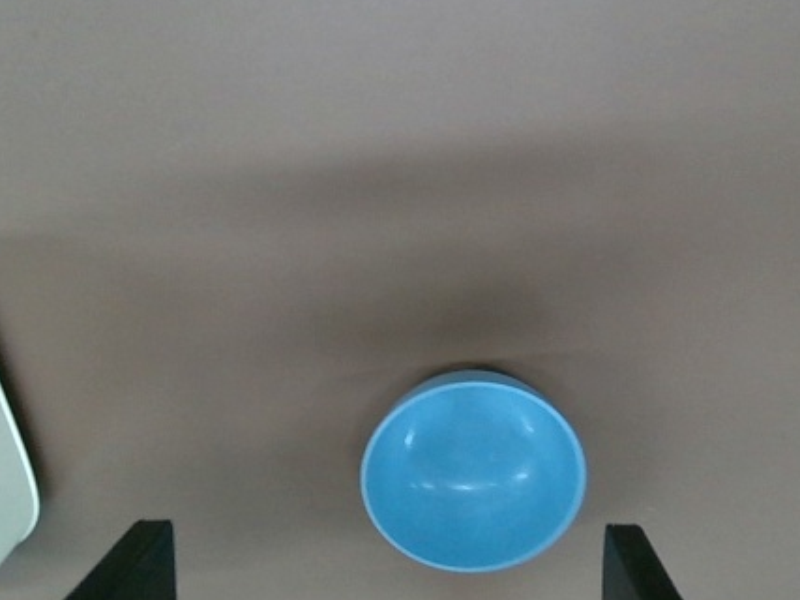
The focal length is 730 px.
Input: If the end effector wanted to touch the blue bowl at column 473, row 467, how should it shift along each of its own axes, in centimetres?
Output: right 3.2 cm, then down 9.9 cm, then forward 30.7 cm
